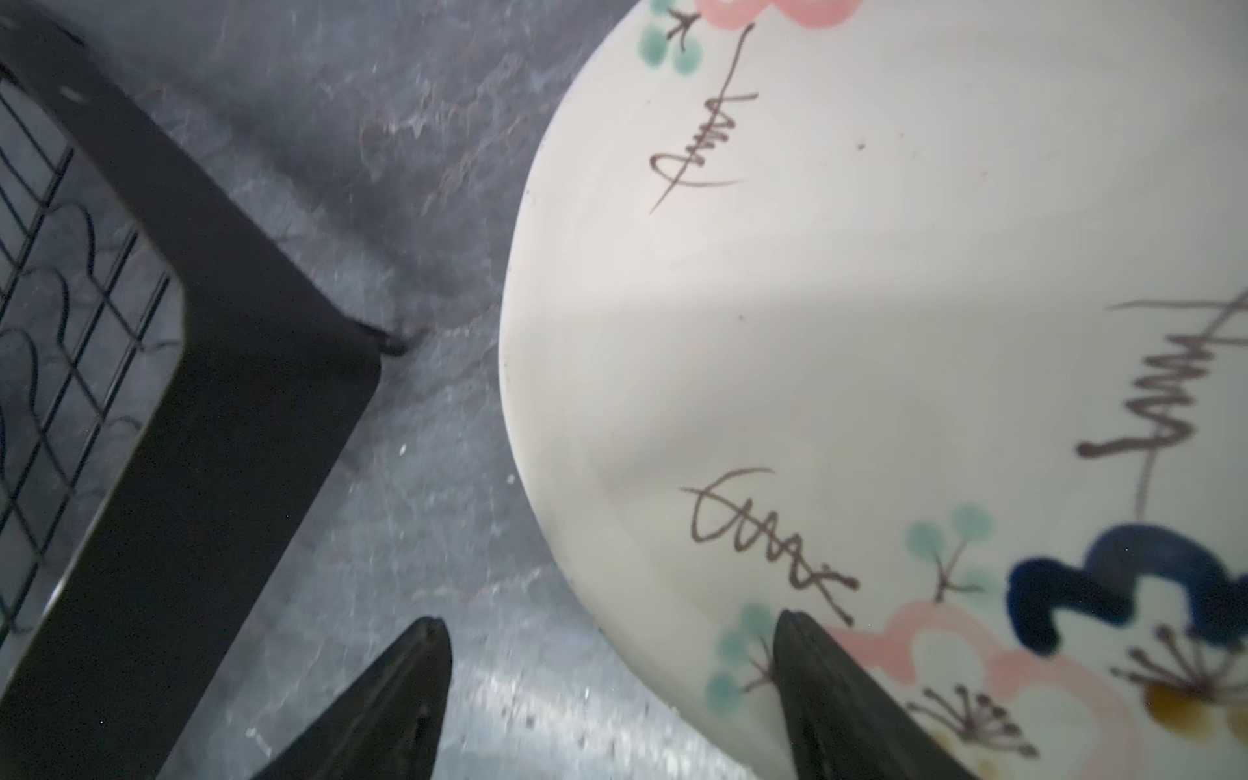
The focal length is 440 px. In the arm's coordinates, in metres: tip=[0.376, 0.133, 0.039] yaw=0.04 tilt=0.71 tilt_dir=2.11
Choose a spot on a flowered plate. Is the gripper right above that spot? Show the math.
Flowered plate: pixel (844, 338)
Going straight down, the gripper lands at: (644, 597)
Gap right in the picture ≈ 0.054 m
Gap up in the picture ≈ 0.063 m
Picture right, in the arm's axes = (cos(yaw), sin(yaw)) = (cos(0.04), sin(0.04)) = (0.999, 0.040)
Picture up, in the arm's axes = (-sin(yaw), cos(yaw)) = (-0.040, 0.999)
Move = gap right * picture right + gap up * picture up = 0.054 * (0.999, 0.040) + 0.063 * (-0.040, 0.999) = (0.051, 0.065) m
Target = tip + move = (0.376, 0.133) + (0.051, 0.065) = (0.427, 0.198) m
Distance to move = sqrt(0.051^2 + 0.065^2) = 0.083 m
Lined up (within 0.02 m)? 0.083 >= 0.02, so no
